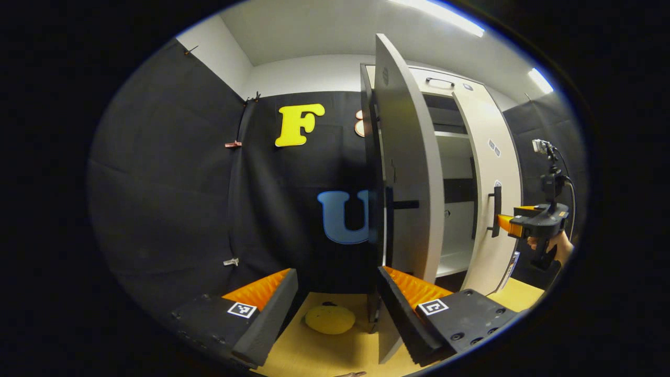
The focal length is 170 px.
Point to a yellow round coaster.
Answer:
(330, 319)

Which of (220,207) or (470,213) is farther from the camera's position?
(220,207)

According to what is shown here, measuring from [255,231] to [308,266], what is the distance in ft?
1.161

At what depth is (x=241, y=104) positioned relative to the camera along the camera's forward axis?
825mm

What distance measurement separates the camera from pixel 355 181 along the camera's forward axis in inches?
31.81

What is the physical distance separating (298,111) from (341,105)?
0.256 meters

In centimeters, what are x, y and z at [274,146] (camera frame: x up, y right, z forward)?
(28.4, -33.4, 86.0)

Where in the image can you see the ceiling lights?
[439, 10]

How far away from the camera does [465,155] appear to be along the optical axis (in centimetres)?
58.5

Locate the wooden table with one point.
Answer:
(319,351)

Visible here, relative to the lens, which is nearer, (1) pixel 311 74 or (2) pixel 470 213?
(2) pixel 470 213

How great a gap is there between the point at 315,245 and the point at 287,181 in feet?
1.307

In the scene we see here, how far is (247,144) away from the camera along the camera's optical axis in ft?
2.760

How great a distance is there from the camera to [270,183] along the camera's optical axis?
0.834m

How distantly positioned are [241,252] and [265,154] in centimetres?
63.6

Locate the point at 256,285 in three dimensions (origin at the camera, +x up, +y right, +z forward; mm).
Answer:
(-83, -60, 101)

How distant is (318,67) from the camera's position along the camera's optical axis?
0.923 meters

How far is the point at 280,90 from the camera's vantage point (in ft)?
2.977

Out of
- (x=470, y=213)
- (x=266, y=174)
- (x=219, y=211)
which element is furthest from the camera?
(x=266, y=174)

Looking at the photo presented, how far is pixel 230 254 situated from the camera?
27.56 inches
